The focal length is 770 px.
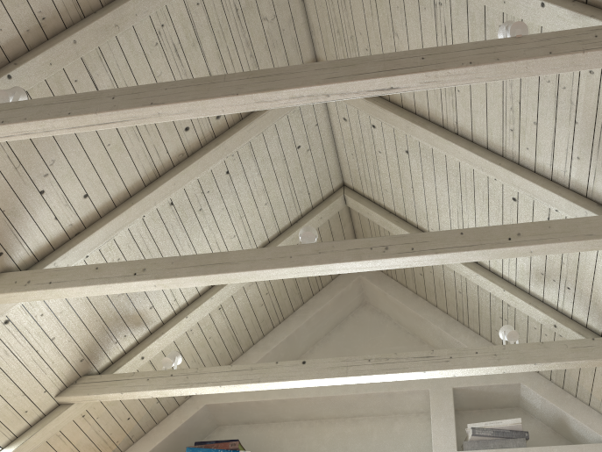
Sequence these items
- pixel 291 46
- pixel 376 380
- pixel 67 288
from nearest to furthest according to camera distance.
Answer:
pixel 67 288 < pixel 376 380 < pixel 291 46

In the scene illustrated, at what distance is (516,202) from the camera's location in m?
2.53

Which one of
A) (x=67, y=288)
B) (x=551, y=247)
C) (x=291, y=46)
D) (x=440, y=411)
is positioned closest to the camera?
(x=551, y=247)

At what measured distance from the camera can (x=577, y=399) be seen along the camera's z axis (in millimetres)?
2971

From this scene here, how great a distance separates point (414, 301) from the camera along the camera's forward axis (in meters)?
3.48

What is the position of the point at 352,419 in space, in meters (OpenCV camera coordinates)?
(0.23, 0.86, 3.35)

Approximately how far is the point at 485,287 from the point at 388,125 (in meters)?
0.71

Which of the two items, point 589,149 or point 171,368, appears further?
point 171,368

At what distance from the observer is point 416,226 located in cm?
312

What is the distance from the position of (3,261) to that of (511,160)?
1614mm

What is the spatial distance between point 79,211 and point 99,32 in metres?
0.58

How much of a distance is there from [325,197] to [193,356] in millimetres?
881

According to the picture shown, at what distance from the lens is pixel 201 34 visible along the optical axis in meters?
2.57

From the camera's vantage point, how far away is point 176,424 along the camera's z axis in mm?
3287

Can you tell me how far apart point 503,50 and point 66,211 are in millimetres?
1478

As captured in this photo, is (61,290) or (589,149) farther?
(61,290)

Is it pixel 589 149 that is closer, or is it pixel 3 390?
pixel 589 149

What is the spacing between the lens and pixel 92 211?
8.52 feet

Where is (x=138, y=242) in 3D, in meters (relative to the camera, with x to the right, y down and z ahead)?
(-0.57, 0.06, 2.78)

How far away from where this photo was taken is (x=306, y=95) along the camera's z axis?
1799 mm

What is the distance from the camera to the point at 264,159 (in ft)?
9.85

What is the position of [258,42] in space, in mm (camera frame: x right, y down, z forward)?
(-143, -615, 2735)

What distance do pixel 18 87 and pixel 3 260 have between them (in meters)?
0.62
